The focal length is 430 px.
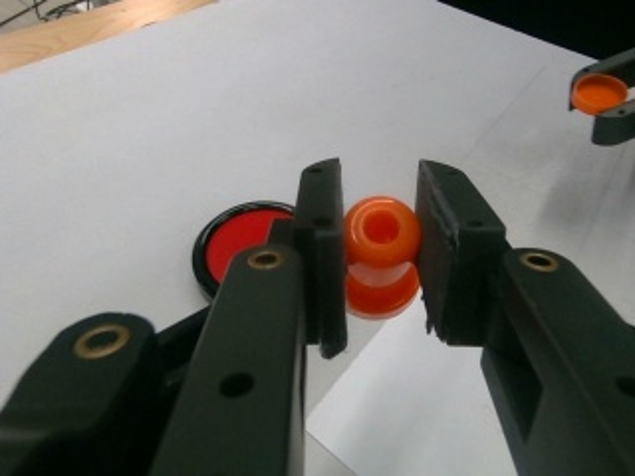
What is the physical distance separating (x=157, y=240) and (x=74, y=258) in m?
0.039

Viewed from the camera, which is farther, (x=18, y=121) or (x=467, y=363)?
(x=18, y=121)

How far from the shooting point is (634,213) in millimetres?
271

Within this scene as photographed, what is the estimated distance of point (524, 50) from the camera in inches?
16.47

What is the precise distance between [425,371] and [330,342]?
0.124m

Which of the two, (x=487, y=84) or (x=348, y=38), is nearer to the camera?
(x=487, y=84)

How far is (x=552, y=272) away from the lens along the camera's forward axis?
0.068 meters

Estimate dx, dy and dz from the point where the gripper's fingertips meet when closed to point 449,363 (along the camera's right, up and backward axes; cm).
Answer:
(4.8, -6.3, -8.7)

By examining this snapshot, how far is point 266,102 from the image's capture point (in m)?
0.322

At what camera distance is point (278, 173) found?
0.271m

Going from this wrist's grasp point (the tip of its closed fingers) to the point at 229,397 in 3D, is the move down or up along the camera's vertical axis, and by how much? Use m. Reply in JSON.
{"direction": "down", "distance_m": 0.024}

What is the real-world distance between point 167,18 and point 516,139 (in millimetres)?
322

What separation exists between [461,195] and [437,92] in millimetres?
296

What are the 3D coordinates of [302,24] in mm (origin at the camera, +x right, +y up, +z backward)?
(-14, 204, -412)

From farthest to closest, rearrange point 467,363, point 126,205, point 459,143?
1. point 459,143
2. point 126,205
3. point 467,363

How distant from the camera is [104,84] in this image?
1.048 feet

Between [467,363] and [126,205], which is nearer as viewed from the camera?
[467,363]

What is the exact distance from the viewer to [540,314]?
5.9 centimetres

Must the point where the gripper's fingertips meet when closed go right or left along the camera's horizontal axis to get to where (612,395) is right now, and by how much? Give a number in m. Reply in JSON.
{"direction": "right", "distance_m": 0.020}

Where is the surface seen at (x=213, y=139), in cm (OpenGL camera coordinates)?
(-6.8, 6.5, -28.9)

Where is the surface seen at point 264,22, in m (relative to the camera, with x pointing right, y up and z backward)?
(-0.049, 0.202, -0.406)

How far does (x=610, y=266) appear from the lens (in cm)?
23.9

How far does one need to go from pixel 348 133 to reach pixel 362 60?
4.37 inches

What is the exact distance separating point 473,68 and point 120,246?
33.1 centimetres

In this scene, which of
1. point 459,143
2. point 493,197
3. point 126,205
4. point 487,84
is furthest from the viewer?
point 487,84

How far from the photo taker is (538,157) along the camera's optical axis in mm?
303

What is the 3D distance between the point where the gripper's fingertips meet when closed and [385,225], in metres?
0.007
